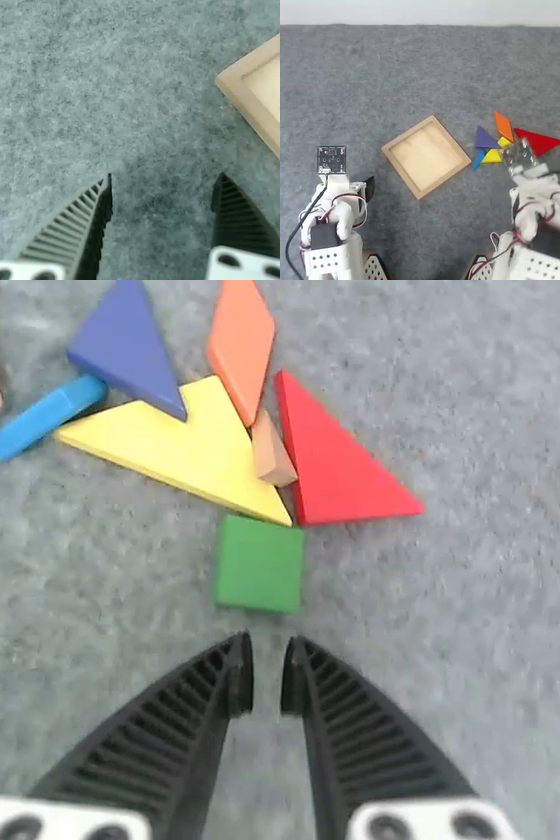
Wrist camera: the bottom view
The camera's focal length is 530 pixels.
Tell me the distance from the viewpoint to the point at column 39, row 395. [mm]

I'd estimate 188 millimeters.

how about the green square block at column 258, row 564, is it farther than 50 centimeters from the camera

No.

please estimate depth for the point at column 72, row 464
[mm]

The depth is 192 millimeters.

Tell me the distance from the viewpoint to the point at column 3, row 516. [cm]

I'd say 17.9 centimeters.

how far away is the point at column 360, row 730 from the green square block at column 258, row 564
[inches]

Approximately 4.8 inches.

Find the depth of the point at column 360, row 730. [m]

Roughly 0.098 meters from the viewpoint.

